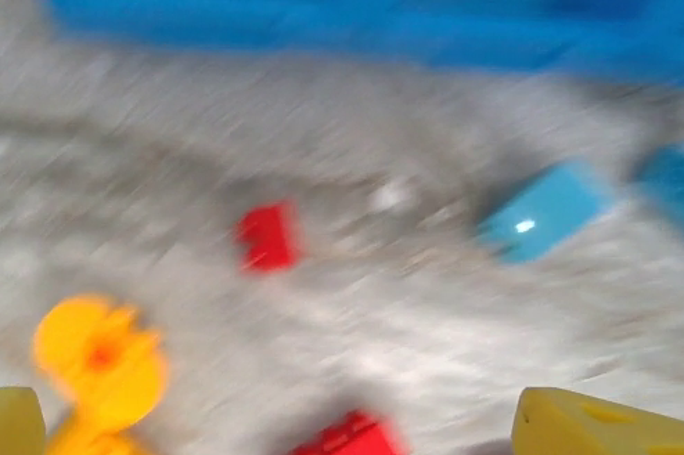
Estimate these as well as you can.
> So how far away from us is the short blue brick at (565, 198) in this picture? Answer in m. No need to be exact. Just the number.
0.27
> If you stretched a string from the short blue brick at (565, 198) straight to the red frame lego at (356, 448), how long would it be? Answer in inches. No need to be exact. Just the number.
6
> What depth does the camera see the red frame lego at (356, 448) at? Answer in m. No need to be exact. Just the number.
0.24
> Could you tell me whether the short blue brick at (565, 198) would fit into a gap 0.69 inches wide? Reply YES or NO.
NO.
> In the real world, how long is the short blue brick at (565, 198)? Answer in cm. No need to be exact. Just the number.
6
